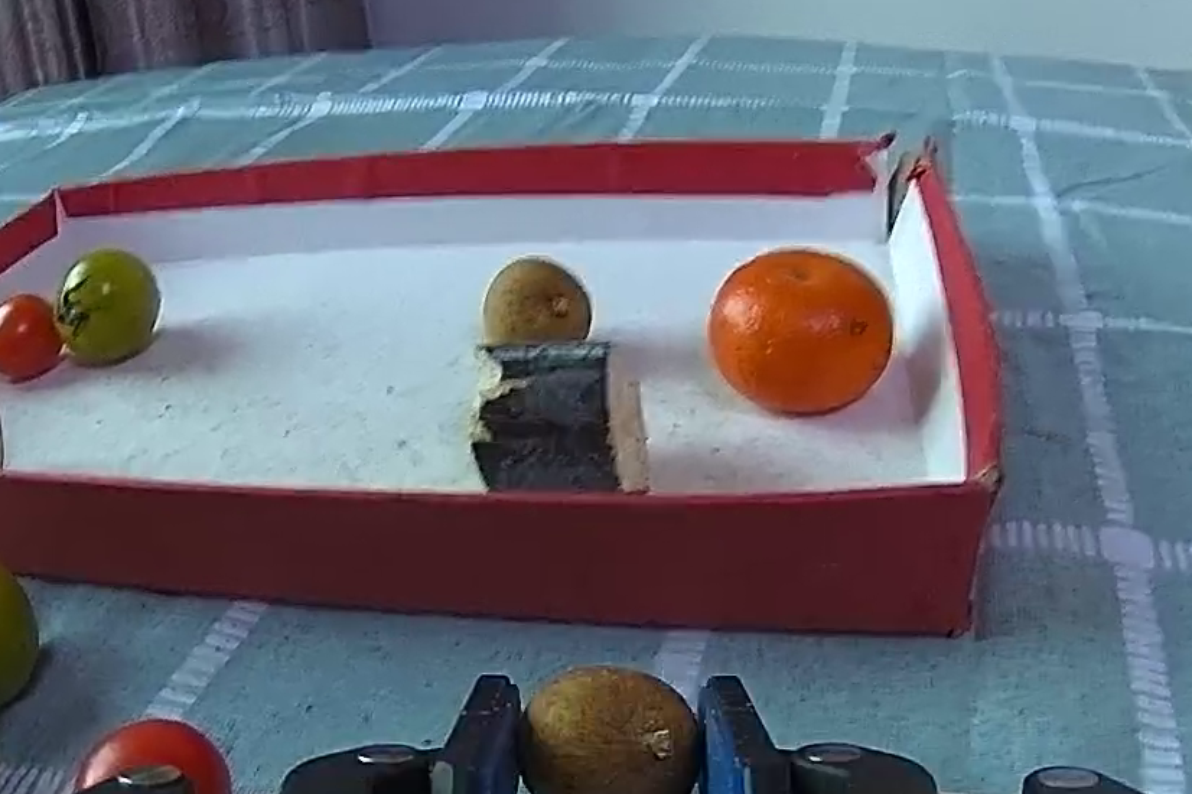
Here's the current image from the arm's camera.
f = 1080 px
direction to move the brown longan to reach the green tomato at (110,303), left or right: left
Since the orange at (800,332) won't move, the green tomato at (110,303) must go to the right in the image to meet it.
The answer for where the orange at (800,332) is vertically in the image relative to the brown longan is up.
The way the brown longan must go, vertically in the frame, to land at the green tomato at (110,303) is up.
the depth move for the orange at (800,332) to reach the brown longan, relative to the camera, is closer
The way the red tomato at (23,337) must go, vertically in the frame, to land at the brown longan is down.
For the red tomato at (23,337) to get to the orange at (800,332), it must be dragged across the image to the right.
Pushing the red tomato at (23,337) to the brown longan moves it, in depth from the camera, closer
